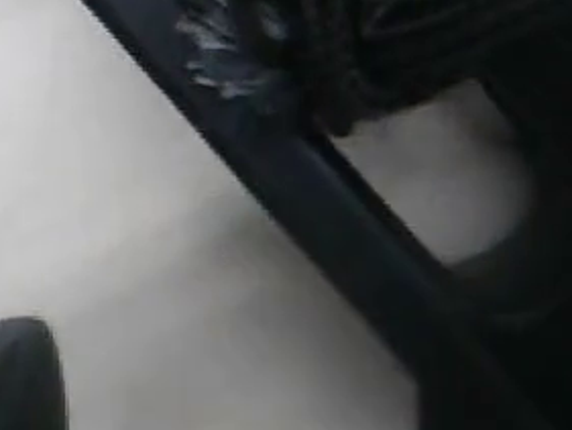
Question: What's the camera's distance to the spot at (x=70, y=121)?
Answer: 19.0 centimeters.

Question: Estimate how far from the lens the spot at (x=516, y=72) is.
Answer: 14.0 centimeters.

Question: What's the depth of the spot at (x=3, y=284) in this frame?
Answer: 19.5 centimeters.

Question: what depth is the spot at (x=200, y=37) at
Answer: 13.9 centimeters.

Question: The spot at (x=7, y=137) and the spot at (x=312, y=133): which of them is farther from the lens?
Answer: The spot at (x=7, y=137).

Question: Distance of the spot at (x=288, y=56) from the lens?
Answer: 13.8 centimeters.

